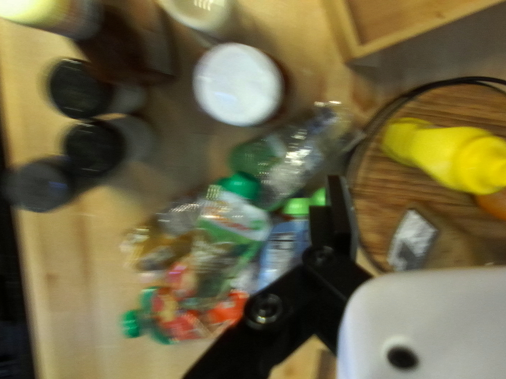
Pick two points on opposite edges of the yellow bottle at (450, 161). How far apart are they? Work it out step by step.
Physical size ≈ 4.4 cm
Opposite edges: (445, 186), (459, 126)
Size in the image = √((459 - 445)² + (186 - 126)²) = 62 px
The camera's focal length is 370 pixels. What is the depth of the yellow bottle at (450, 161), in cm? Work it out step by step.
Distance = focal length · physical size / size in the image = 370 · 4.4 / 62 = 26.3 cm
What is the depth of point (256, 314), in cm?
10.1
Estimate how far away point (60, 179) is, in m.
0.282
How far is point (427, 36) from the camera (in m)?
0.381
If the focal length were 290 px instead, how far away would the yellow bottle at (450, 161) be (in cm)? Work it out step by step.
Distance = focal length · physical size / size in the image = 290 · 4.4 / 62 = 20.6 cm
